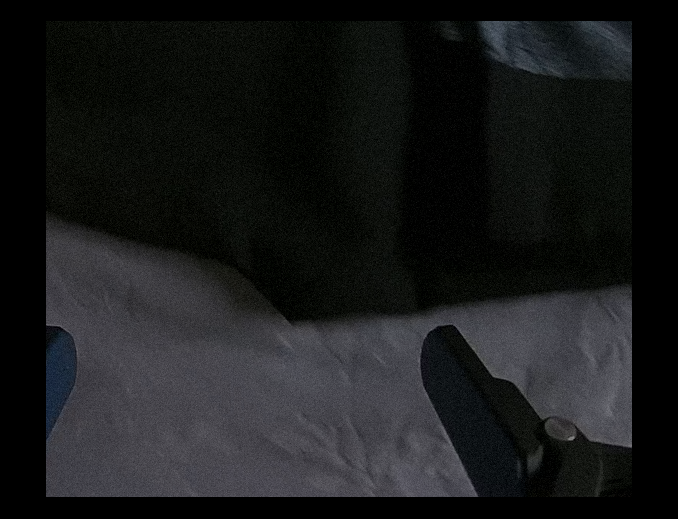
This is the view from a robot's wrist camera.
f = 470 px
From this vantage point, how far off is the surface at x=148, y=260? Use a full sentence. The distance from the camera to the surface at x=148, y=260 comes out to 0.217 meters.
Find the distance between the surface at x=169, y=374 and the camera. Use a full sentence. The distance between the lens and the surface at x=169, y=374 is 0.217 meters.
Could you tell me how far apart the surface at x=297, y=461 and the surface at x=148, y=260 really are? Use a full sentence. A string stretched from the surface at x=297, y=461 to the surface at x=148, y=260 would measure 0.123 meters.
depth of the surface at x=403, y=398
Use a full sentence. The estimated depth of the surface at x=403, y=398 from the camera is 0.218 meters.
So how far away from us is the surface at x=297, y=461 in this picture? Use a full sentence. The distance from the camera to the surface at x=297, y=461 is 0.217 meters.
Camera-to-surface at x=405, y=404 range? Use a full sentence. The estimated depth of the surface at x=405, y=404 from the camera is 0.218 meters.
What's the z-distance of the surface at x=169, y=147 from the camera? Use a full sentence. The z-distance from the camera to the surface at x=169, y=147 is 0.205 meters.
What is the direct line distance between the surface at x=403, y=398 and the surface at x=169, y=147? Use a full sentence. Measured point to point, the surface at x=403, y=398 and the surface at x=169, y=147 are 0.162 meters apart.
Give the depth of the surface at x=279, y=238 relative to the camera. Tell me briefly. The surface at x=279, y=238 is at a depth of 0.201 meters.
